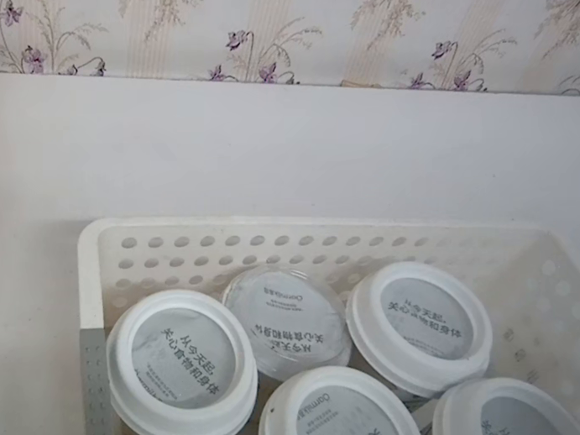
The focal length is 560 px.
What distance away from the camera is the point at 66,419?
285 millimetres

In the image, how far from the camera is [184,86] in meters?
0.53

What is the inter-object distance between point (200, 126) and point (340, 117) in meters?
0.14

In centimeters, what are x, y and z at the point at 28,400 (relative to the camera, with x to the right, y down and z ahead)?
(-14.4, 9.5, 28.4)

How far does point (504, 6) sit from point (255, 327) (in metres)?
0.51

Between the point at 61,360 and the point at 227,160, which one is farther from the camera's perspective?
the point at 227,160

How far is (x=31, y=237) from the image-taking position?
35.8cm

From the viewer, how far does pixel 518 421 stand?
295 millimetres

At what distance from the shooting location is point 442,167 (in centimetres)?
56.8

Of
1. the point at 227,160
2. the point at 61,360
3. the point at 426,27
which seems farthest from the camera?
the point at 426,27

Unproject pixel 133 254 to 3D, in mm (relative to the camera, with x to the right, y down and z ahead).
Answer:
(-86, 19, 299)

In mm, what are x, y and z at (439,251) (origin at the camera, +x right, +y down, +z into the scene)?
(86, 21, 385)

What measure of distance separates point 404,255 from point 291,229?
83 millimetres

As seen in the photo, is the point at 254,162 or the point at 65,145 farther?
the point at 254,162

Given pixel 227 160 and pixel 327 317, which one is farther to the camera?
pixel 227 160

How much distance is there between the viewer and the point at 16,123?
0.43 metres

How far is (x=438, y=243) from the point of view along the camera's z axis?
380mm

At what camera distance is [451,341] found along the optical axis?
1.050 ft

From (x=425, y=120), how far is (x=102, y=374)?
46.4cm

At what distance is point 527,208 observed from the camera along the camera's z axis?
56.4 cm

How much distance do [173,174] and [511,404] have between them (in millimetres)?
271

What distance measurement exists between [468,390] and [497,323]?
14.6 centimetres

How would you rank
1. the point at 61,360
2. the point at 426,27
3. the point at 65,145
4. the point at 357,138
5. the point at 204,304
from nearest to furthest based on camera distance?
the point at 204,304
the point at 61,360
the point at 65,145
the point at 357,138
the point at 426,27
